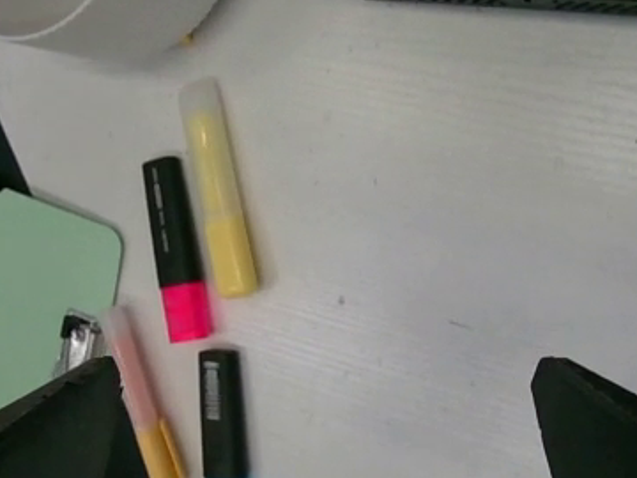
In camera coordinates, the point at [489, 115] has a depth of 323 millimetres.
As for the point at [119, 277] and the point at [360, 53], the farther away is the point at [119, 277].
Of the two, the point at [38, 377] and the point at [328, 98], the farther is the point at [38, 377].
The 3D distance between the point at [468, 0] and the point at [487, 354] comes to 163 millimetres.
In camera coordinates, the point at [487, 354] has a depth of 330 millimetres.
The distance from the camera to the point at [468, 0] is 314 millimetres.
